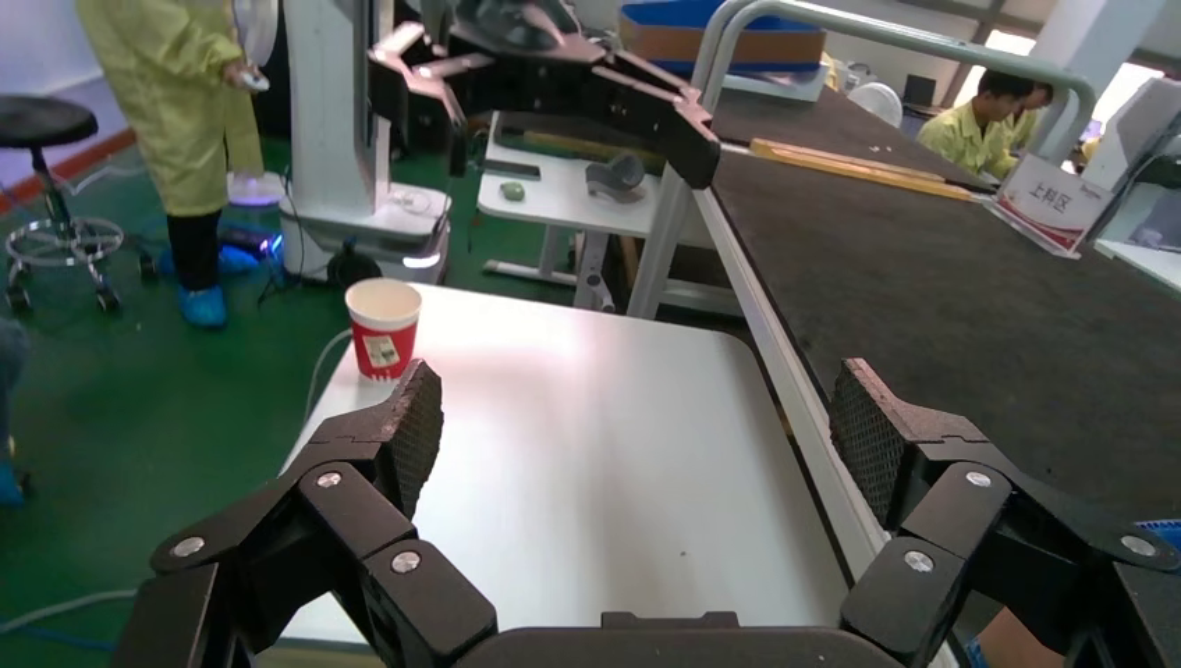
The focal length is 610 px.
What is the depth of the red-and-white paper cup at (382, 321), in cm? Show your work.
Real size ≈ 12.7 cm
Endpoints: (382, 277), (382, 379)
Size in the image = 379 − 277 = 102 px
Depth = focal length × real size / size in the image = 610 × 12.7 / 102 = 76.0 cm
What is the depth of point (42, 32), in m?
2.525
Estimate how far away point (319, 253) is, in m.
2.336
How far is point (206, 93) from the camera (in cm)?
178.9
